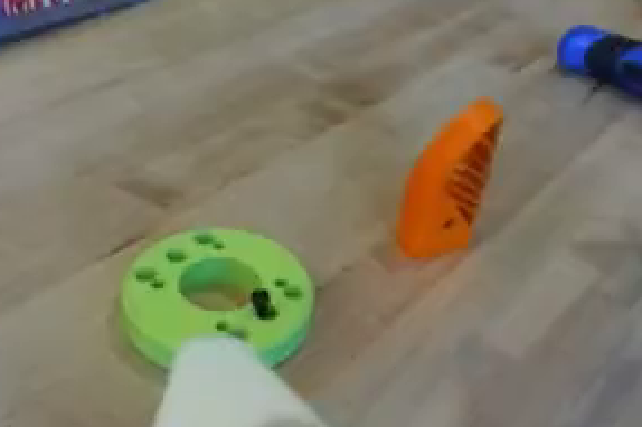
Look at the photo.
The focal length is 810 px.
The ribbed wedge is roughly 43 millimeters across.
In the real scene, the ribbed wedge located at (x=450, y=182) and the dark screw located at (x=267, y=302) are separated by 118 millimeters, point to point.
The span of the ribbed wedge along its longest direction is 90 millimeters.
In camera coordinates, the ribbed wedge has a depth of 426 millimeters.
